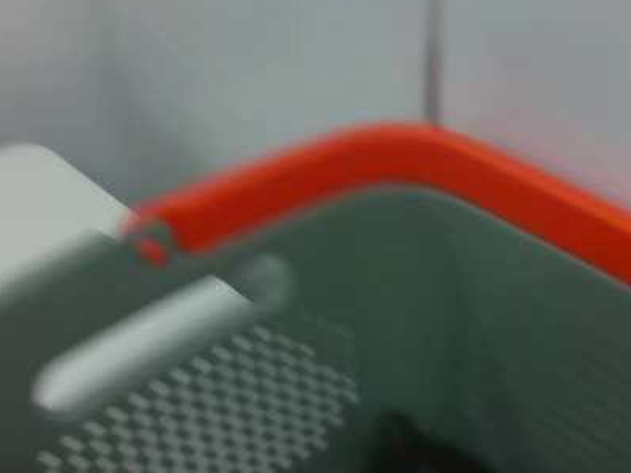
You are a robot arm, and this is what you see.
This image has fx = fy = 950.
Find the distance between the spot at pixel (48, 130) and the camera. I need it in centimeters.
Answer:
Looks like 81.6 centimeters.
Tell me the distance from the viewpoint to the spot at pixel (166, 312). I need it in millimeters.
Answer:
About 594 millimeters.
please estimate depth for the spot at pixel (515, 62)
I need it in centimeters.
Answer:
Looks like 40.1 centimeters.
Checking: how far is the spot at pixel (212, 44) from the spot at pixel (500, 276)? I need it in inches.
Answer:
Somewhere around 12.4 inches.
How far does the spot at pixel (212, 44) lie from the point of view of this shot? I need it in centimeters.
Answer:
The depth is 63.9 centimeters.
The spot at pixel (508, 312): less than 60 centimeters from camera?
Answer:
yes
